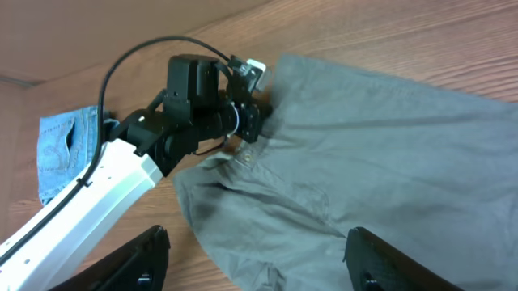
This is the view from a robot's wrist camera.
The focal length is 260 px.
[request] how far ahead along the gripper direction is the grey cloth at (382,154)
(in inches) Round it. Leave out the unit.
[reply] 13
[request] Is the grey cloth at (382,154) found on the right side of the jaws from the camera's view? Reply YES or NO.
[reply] YES
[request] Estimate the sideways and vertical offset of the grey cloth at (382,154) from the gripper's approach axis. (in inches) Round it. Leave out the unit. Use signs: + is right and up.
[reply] (8, -5)
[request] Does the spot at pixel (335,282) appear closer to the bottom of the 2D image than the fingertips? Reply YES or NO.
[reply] YES
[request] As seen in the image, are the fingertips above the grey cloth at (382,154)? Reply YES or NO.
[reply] NO
